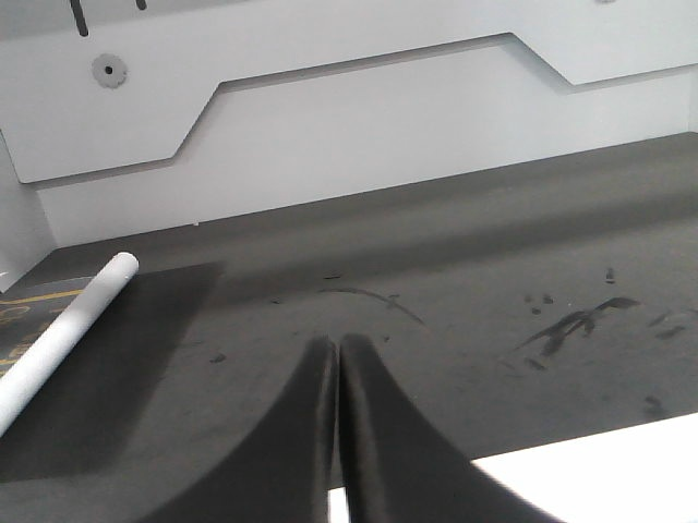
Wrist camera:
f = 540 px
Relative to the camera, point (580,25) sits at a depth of 0.938 m.
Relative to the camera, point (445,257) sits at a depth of 0.657 m.
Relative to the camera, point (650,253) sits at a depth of 0.579 m.
